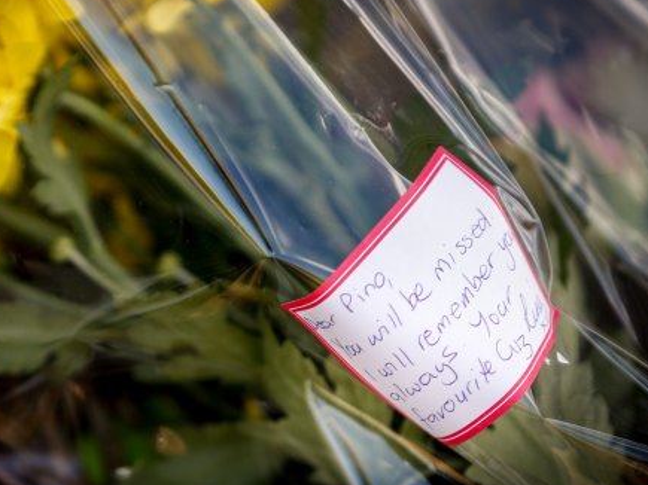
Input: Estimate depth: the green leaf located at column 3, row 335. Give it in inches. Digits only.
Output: 22.5
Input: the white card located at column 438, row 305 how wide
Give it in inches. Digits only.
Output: 3.9
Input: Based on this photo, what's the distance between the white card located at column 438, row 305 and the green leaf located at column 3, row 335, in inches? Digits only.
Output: 6.9
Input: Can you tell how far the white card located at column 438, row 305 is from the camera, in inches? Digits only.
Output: 21.0
